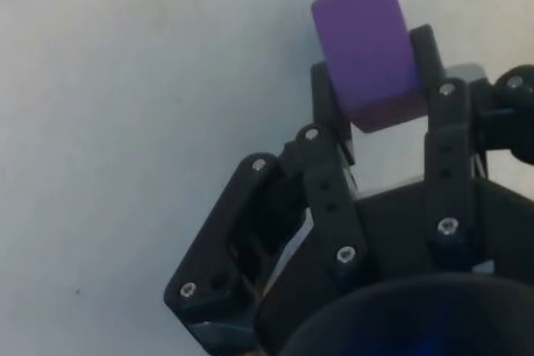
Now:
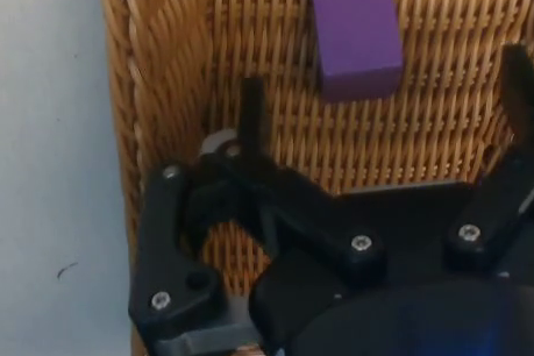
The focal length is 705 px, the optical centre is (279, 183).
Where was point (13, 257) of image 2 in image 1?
out of view
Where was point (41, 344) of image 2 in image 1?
out of view
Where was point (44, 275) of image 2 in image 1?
out of view
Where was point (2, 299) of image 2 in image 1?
out of view
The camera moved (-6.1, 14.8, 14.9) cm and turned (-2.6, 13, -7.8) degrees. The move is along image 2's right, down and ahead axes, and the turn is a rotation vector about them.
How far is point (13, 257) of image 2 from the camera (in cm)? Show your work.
Match in image 1: out of view, so can't triangulate
Depth ~ 36.9 cm
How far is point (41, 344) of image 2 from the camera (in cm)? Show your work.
Match in image 1: out of view, so can't triangulate
Depth ~ 41.2 cm
